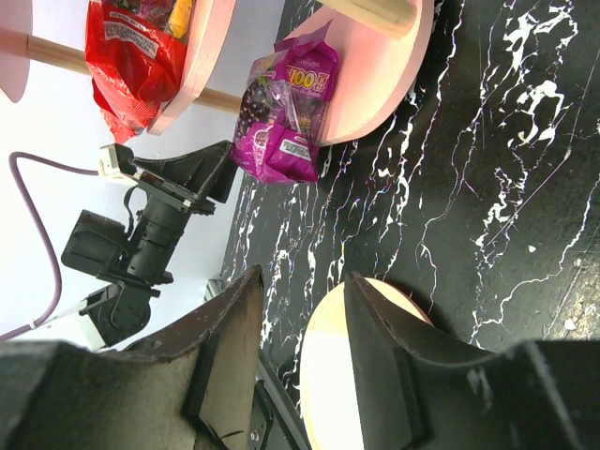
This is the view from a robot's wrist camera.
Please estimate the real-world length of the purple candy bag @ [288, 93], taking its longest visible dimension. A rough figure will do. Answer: 16 cm
